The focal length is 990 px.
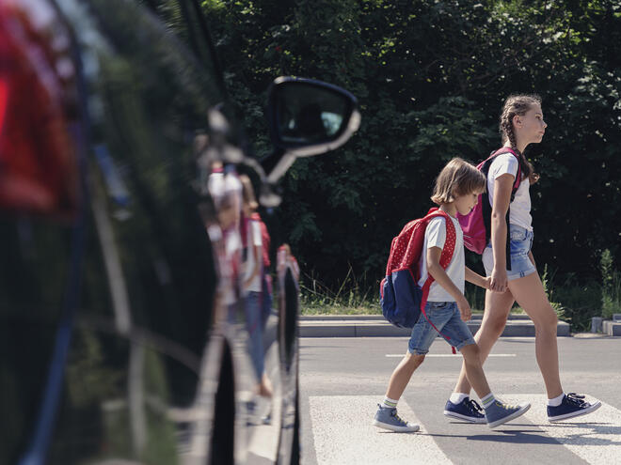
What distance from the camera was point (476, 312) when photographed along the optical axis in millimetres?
13420

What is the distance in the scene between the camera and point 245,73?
16.6 meters

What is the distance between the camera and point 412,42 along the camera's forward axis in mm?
17343

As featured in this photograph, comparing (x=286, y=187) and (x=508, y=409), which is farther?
(x=286, y=187)

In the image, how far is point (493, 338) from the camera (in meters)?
5.94

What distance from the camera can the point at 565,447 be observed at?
16.8 ft

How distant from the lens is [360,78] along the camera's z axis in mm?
16513

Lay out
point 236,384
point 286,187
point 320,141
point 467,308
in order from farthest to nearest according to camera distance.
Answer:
1. point 286,187
2. point 467,308
3. point 320,141
4. point 236,384

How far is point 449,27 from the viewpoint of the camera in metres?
17.2

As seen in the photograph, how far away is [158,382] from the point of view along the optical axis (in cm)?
119

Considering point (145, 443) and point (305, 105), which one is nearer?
point (145, 443)

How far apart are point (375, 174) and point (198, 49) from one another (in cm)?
1412

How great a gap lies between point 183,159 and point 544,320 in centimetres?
455

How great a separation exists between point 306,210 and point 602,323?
5.49m

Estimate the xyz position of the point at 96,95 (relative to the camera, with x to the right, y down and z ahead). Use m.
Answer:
(-0.24, -0.15, 1.10)

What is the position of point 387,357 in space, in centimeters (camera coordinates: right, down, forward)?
(73, 120, 943)

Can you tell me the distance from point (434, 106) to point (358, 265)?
2.97 metres

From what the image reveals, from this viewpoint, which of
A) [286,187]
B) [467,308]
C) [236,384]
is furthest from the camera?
[286,187]

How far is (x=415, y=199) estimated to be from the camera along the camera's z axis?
17.2m

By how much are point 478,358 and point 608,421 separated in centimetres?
97

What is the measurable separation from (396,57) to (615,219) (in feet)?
16.0

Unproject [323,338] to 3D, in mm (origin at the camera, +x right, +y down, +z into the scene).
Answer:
(149, 1248, 11587)

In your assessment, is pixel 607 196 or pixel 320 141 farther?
pixel 607 196
